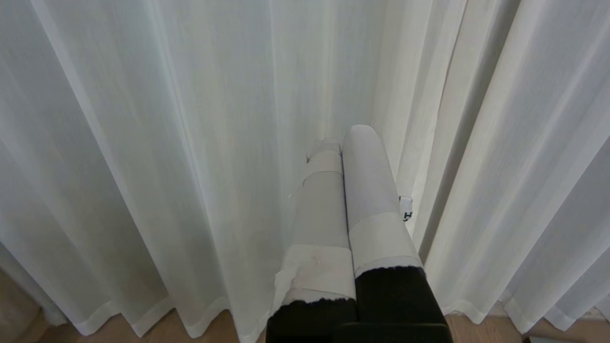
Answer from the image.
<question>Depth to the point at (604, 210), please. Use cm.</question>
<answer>78.0 centimetres</answer>
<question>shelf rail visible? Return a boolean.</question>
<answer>false</answer>
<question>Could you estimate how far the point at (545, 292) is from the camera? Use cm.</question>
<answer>100.8 centimetres</answer>
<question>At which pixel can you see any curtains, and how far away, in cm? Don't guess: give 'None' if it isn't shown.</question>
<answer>(183, 137), 60.3 centimetres</answer>
